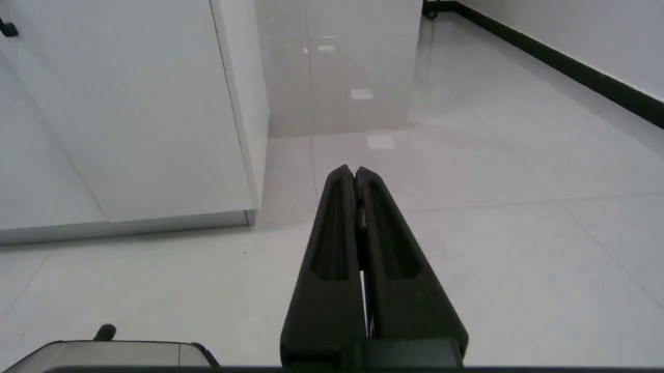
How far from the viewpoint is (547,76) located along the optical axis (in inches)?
63.18

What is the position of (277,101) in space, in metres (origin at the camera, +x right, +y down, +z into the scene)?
(-0.220, -0.359, 1.361)

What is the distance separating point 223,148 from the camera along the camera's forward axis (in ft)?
2.523

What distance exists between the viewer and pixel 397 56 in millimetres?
1304

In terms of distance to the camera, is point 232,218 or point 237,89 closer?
point 237,89

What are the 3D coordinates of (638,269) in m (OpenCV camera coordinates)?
(0.764, 0.200, 0.830)

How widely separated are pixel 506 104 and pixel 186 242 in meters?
1.362

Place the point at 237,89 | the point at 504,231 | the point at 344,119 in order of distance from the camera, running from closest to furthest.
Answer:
1. the point at 237,89
2. the point at 504,231
3. the point at 344,119

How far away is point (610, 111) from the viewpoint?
4.476 ft

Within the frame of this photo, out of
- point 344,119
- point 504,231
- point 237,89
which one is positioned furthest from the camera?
point 344,119

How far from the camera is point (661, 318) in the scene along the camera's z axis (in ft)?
2.426

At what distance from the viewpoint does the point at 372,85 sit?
1368mm

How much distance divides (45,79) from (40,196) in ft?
1.108

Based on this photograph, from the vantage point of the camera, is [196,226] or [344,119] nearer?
[196,226]

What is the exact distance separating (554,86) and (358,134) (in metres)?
0.973

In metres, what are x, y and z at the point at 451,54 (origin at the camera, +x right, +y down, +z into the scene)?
(0.665, -0.750, 1.849)

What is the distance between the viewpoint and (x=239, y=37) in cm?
75.9

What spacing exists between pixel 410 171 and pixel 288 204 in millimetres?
427

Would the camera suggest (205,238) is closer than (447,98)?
Yes

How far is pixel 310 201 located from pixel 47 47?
70.3cm

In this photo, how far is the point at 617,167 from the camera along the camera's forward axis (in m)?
1.114

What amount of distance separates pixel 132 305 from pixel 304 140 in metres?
0.777

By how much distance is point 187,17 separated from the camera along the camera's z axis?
0.596 meters
